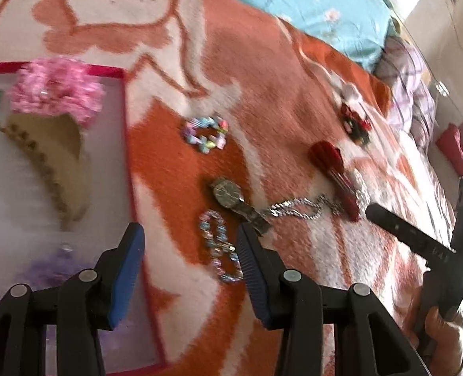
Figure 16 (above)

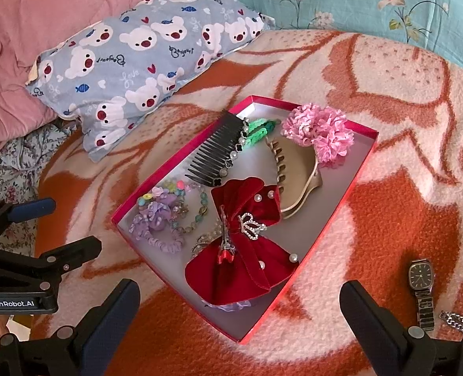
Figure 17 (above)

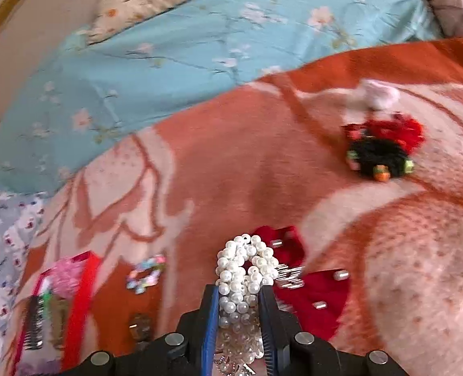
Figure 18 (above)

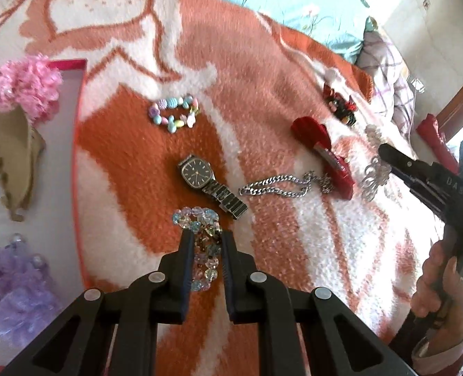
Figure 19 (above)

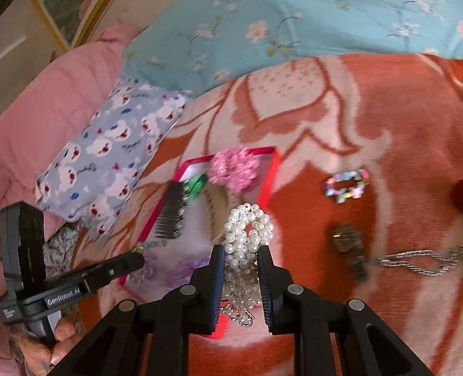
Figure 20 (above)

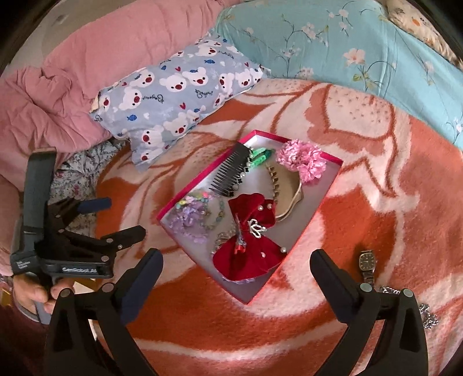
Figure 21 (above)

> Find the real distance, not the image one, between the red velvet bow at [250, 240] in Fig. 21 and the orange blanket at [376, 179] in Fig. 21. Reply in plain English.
As the crow flies, the red velvet bow at [250, 240] in Fig. 21 to the orange blanket at [376, 179] in Fig. 21 is 28.3 cm.
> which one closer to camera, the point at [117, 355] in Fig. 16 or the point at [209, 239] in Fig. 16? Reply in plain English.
Depth-wise, of the point at [117, 355] in Fig. 16 and the point at [209, 239] in Fig. 16, the nearer is the point at [117, 355] in Fig. 16.
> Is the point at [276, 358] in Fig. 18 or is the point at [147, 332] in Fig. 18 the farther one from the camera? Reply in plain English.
Of the point at [276, 358] in Fig. 18 and the point at [147, 332] in Fig. 18, the more remote from the camera is the point at [147, 332] in Fig. 18.
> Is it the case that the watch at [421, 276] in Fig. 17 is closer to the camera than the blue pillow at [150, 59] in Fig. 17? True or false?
true
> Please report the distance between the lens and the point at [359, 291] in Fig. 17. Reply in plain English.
The point at [359, 291] in Fig. 17 lies at roughly 8.6 cm from the camera.
